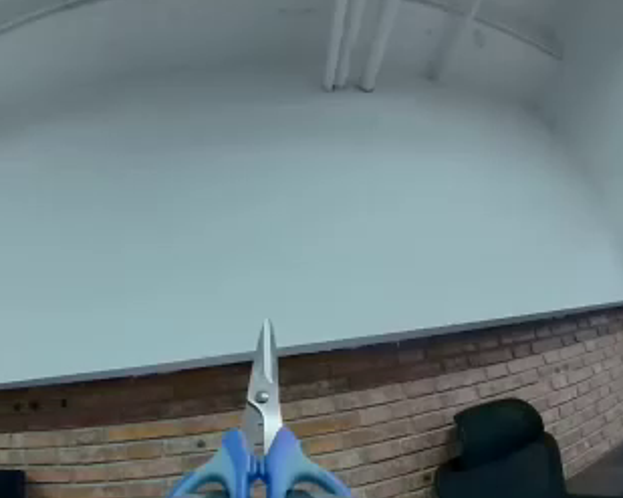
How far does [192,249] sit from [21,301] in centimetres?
60.0

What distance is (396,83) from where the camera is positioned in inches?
72.78

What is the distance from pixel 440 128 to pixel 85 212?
1685 mm

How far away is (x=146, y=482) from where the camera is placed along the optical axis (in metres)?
0.590

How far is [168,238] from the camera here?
926mm

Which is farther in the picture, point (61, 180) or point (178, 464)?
point (61, 180)

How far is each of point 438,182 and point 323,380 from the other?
96.4 cm

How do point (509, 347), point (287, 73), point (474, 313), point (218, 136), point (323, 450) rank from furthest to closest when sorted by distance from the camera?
point (287, 73) → point (218, 136) → point (509, 347) → point (474, 313) → point (323, 450)

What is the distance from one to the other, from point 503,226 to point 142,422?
1.554m

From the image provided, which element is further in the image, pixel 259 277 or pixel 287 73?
pixel 287 73

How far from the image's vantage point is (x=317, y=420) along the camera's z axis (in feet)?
2.632

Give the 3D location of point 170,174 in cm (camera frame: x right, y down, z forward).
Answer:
(-51.3, -30.2, 110.0)

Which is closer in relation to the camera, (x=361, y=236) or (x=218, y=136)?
(x=361, y=236)

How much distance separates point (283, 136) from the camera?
4.347ft

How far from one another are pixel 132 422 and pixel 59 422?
25.6 cm

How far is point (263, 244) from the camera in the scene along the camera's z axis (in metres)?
0.970

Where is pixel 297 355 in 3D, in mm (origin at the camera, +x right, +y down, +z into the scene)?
(-39, 329, 909)

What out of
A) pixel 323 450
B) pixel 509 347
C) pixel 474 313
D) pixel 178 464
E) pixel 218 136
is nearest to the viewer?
pixel 178 464

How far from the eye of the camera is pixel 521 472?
69.7 cm

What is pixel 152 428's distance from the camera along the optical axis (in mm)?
687

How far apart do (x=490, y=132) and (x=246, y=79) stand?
1380 millimetres

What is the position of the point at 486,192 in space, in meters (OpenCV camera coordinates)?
(0.794, -0.286, 1.386)

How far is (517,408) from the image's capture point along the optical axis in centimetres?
82.2
